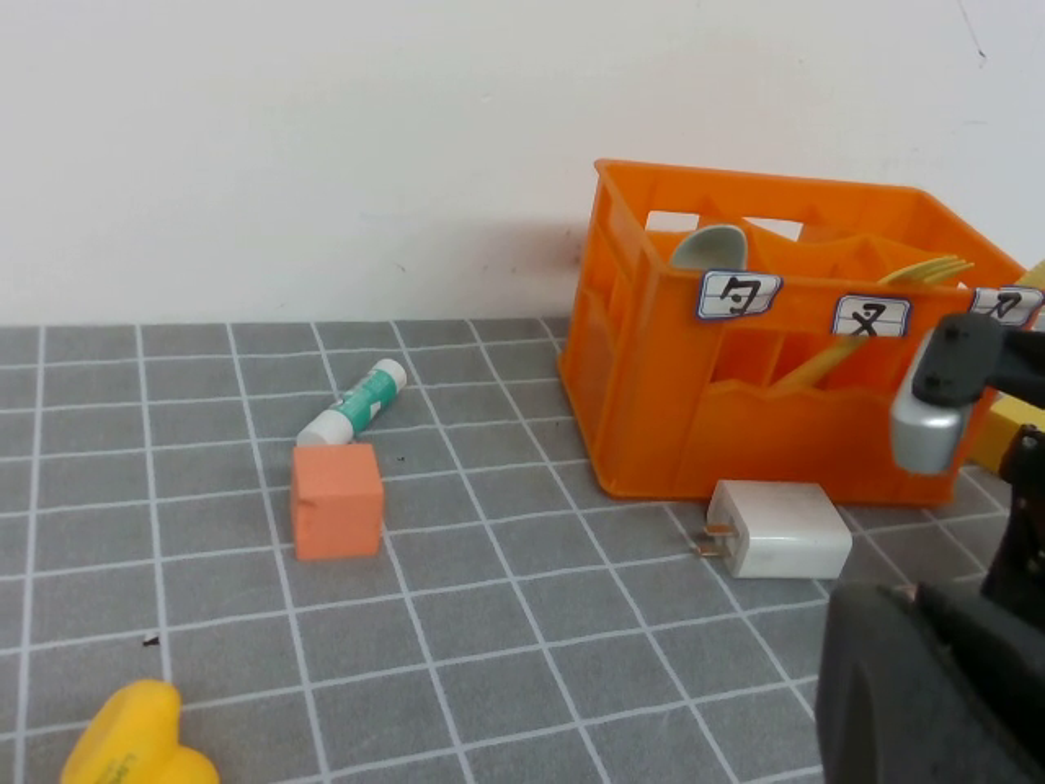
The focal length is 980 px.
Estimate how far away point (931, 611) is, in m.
0.101
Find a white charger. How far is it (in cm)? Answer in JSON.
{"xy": [771, 530], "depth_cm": 46.3}
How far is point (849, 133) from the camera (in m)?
0.670
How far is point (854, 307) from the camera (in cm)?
45.8
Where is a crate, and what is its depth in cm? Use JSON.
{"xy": [680, 409], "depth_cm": 48.4}
